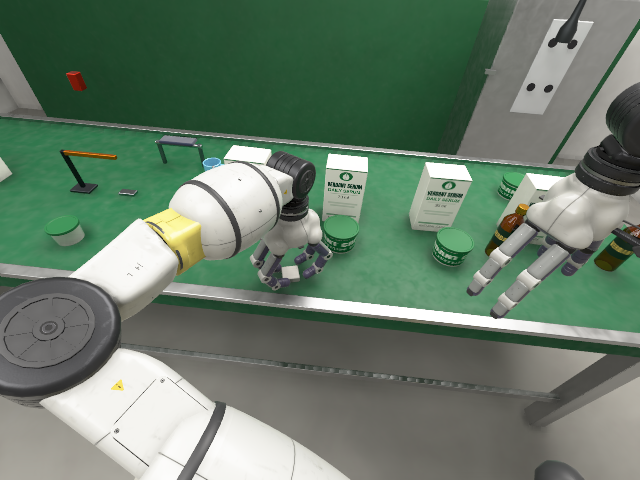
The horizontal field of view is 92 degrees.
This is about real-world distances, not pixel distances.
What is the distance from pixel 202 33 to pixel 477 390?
3.078 meters

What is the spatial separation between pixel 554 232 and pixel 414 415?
1.230 metres

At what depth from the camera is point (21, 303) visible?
30.1cm

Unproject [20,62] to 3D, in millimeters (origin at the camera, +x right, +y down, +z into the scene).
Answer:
(-2736, -1622, 2820)

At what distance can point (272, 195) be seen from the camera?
0.532m

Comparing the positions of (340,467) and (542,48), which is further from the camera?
(542,48)

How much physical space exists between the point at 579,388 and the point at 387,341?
0.798m

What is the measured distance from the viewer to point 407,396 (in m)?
1.477

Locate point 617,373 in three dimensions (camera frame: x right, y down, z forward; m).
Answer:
(0.988, 0.443, 1.026)

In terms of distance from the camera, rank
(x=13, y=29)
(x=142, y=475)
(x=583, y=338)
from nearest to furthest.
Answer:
1. (x=142, y=475)
2. (x=583, y=338)
3. (x=13, y=29)

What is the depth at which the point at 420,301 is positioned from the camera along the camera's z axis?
2.883 feet

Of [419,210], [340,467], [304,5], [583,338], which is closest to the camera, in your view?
[583,338]

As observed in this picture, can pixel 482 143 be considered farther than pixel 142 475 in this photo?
Yes

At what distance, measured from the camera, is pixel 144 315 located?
1.712 metres

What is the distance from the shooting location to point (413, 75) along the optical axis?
2.590 m

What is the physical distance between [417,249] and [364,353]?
0.822 m

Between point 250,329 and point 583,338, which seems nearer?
point 583,338

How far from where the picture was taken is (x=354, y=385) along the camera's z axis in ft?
4.923

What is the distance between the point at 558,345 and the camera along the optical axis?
0.874 m

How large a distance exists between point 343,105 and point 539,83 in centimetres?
151.4

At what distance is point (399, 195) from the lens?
1.247 metres

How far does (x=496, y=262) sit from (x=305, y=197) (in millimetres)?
403

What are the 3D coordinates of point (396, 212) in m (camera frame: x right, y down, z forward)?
(0.289, -0.104, 1.167)
